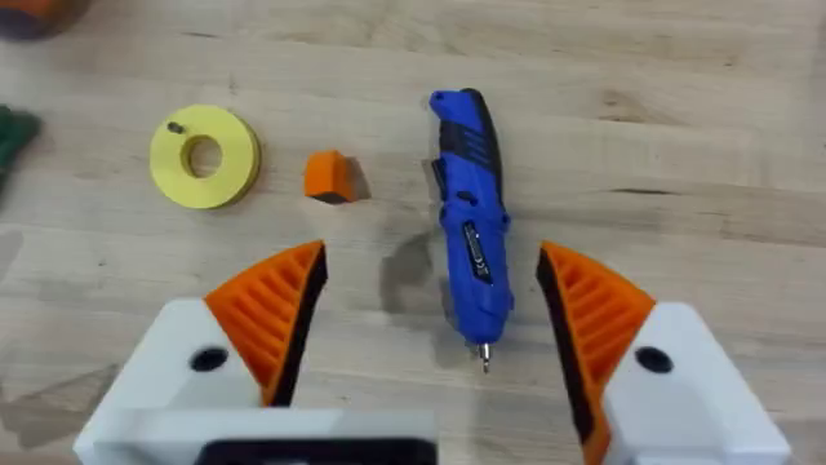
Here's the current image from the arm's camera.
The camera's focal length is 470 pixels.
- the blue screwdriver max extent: 20.5 cm
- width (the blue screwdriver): 5.1 cm
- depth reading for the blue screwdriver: 37.2 cm
